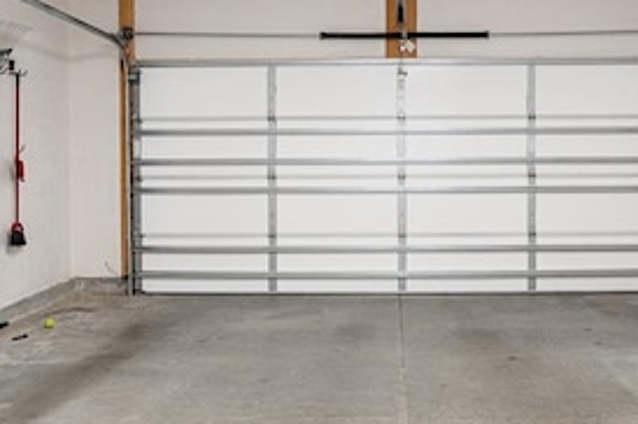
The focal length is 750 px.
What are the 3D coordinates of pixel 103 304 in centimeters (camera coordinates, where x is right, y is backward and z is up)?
(-181, -669, -76)

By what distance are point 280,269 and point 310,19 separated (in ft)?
7.50

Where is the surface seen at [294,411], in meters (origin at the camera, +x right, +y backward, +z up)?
(-0.11, -3.83, -0.97)

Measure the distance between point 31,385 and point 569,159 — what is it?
15.2ft

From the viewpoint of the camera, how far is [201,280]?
704cm

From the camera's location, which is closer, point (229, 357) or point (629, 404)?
point (629, 404)

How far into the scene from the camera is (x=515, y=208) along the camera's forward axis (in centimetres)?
667

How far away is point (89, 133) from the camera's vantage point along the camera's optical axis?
7.08 meters

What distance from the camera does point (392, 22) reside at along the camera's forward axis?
262 inches

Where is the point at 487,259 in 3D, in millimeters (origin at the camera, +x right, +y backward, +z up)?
(1548, -6748, -425)

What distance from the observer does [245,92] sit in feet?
22.5

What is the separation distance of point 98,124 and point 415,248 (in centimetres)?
311

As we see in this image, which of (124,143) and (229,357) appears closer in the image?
(229,357)

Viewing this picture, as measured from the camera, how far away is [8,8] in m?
5.85

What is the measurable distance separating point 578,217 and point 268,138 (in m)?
2.90

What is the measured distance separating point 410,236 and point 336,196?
2.52 ft

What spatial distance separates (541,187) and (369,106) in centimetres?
173

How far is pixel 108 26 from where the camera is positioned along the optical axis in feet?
22.9

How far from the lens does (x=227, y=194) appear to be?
22.8 ft

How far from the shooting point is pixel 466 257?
6773 millimetres

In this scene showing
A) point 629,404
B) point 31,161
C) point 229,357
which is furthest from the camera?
point 31,161

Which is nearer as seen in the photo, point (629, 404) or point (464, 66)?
point (629, 404)

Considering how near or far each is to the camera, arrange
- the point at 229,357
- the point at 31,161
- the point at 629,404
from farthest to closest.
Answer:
the point at 31,161, the point at 229,357, the point at 629,404
